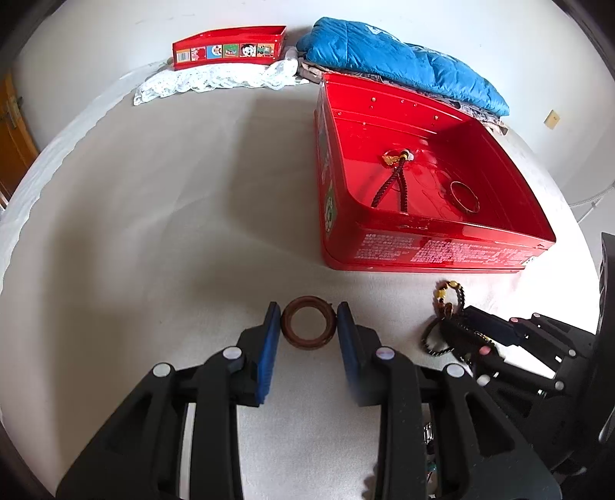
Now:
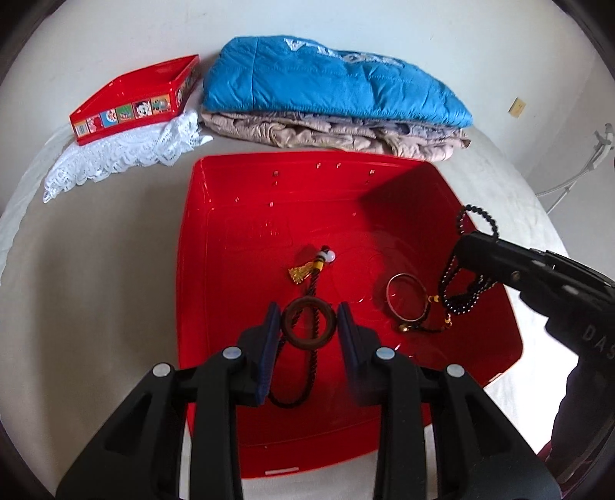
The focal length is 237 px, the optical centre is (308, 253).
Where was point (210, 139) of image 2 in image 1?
[307, 82]
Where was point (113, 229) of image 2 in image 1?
[226, 116]
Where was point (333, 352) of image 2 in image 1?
[417, 211]
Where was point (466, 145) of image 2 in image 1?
[503, 133]
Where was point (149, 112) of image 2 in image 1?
[253, 54]
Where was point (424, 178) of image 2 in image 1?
[473, 131]
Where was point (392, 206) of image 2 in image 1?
[449, 149]
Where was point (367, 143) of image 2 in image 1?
hidden
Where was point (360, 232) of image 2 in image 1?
[428, 154]
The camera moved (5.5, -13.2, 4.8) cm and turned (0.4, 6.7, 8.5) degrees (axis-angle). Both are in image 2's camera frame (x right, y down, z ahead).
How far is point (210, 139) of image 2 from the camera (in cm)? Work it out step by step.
Same point in image 1: (307, 82)
Lens distortion: too large to triangulate
Depth by eye ≈ 29.3 cm
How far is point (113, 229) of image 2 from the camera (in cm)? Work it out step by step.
Same point in image 1: (226, 116)
Lens distortion: too large to triangulate
Depth by eye ≈ 19.7 cm
